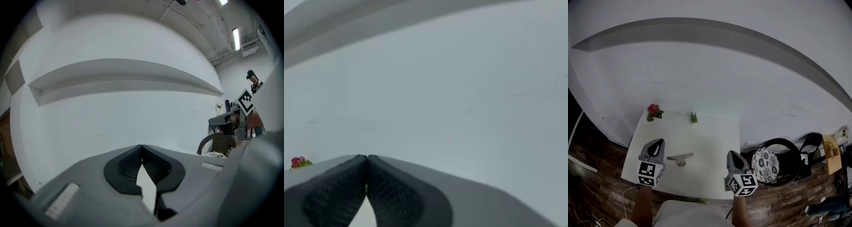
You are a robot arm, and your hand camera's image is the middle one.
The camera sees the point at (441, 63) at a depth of 45.5 cm.
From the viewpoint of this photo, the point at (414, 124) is 48.4 cm away.
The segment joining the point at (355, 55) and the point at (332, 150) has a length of 39.6 cm.
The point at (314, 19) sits 39.8 cm from the camera.
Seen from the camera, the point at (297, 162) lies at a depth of 43.5 cm.
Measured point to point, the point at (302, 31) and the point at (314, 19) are 12.4 cm apart.
